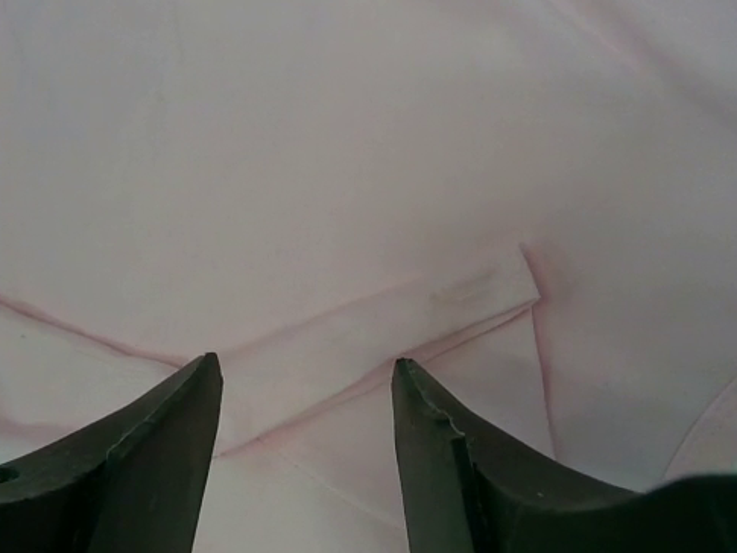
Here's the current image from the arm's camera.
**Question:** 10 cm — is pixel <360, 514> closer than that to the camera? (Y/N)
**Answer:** N

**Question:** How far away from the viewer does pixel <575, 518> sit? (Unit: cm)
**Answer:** 4.4

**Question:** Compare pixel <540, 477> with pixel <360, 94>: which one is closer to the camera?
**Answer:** pixel <540, 477>

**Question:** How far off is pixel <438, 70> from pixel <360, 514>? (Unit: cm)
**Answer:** 17.3

